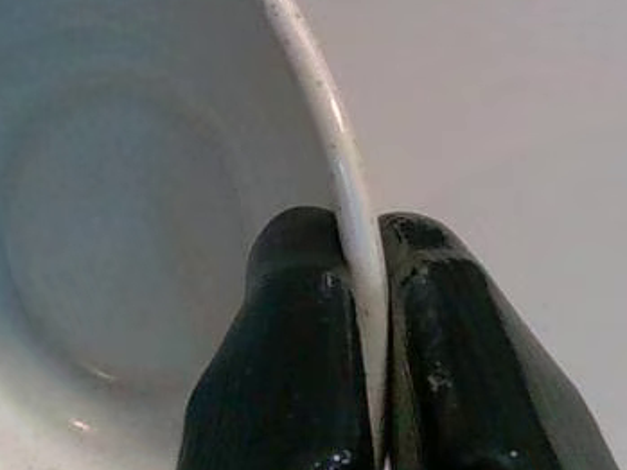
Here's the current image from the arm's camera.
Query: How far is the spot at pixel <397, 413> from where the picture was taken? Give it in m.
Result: Close to 0.074 m.
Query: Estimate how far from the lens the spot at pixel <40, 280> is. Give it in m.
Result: Approximately 0.154 m.
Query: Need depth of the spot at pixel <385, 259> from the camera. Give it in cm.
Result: The camera is 7.9 cm from the spot at pixel <385, 259>.
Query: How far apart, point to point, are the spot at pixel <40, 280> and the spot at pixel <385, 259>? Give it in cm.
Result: I get 10.0 cm.
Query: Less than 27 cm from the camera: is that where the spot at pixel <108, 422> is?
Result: yep
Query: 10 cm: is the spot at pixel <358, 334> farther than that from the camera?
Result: nope
